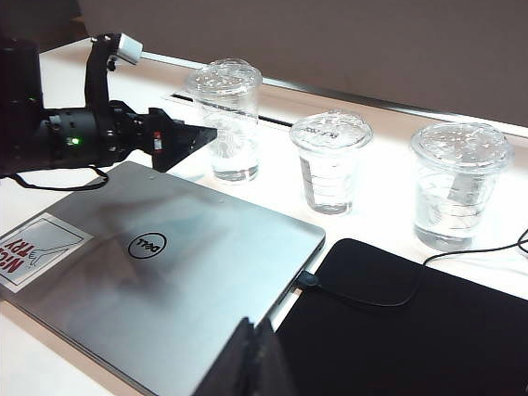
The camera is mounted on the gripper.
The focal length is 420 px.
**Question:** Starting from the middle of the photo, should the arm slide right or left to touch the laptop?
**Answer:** left

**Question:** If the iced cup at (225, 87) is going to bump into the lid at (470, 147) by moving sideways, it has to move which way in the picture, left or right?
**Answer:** right

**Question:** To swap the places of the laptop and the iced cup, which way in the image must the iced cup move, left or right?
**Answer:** left

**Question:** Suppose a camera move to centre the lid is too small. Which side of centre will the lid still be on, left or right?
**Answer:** right

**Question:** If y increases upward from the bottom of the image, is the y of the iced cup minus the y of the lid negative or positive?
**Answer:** positive

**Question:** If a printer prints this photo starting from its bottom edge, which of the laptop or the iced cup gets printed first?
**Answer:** the laptop

